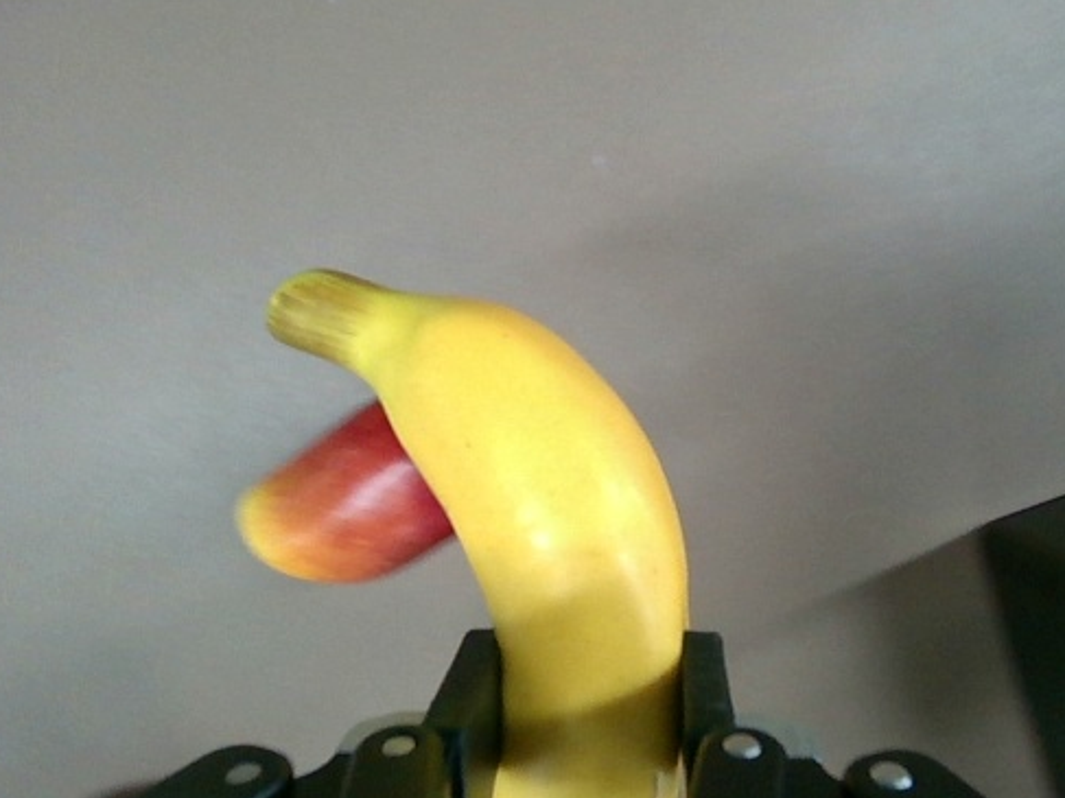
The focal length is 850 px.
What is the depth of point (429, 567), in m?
0.382
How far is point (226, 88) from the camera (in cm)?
35.2
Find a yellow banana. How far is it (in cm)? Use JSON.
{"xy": [536, 460], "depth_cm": 14.3}
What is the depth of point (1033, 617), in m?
0.348
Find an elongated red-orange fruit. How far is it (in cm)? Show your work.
Position in the image: (346, 510)
Endpoints: (300, 453), (375, 576)
Apparent span = sqrt((375 - 300)^2 + (576 - 453)^2) = 144 px
Real span: about 5.7 cm
Distance from the camera = focal length * real span / apparent span = 850 * 5.7 / 144 = 33.6 cm
